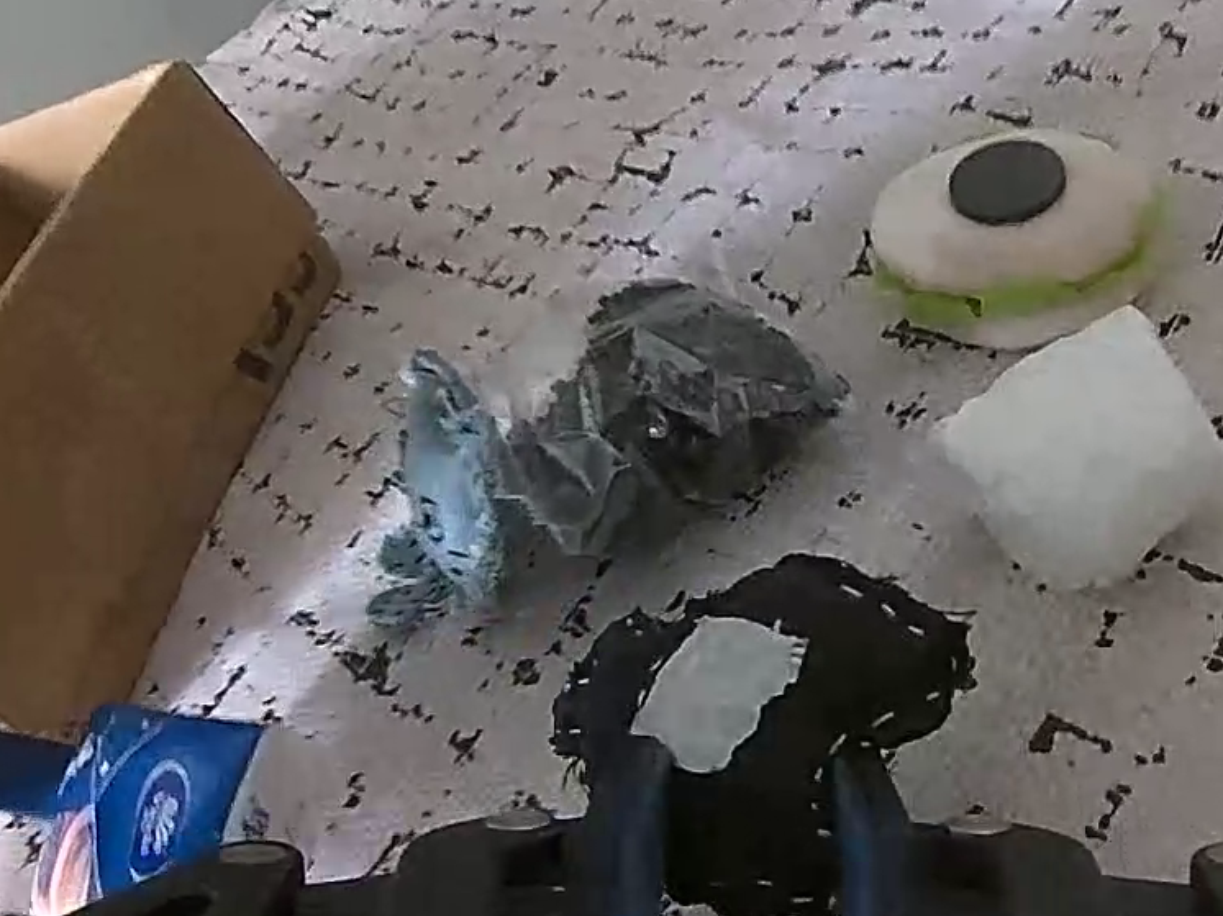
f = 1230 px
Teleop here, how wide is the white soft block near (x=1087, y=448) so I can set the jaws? roughly 4 cm
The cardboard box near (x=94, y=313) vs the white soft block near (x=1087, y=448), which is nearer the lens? That would be the white soft block.
